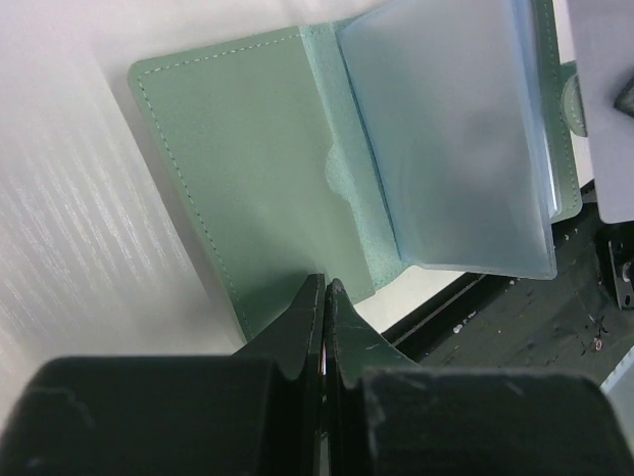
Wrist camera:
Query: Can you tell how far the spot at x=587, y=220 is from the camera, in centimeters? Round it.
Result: Roughly 25 centimeters.
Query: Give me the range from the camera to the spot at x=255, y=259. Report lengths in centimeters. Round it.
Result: Roughly 14 centimeters.
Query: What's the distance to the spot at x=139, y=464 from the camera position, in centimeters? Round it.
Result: Roughly 3 centimeters.
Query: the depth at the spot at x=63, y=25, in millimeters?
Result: Roughly 108 millimeters.
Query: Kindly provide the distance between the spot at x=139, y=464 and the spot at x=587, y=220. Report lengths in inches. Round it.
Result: Roughly 11 inches.
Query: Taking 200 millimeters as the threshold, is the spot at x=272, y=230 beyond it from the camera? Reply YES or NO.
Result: NO.
